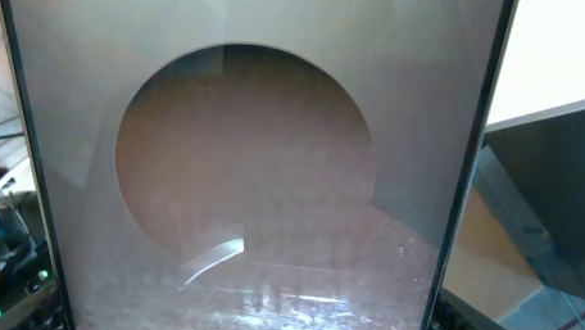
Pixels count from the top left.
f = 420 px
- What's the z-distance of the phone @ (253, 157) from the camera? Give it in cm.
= 7.8
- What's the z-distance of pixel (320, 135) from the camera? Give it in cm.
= 7.7
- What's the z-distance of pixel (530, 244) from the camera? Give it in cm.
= 104.7
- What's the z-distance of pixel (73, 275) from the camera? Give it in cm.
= 8.4
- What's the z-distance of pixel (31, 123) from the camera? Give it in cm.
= 7.1
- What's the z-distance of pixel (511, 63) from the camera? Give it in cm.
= 68.2
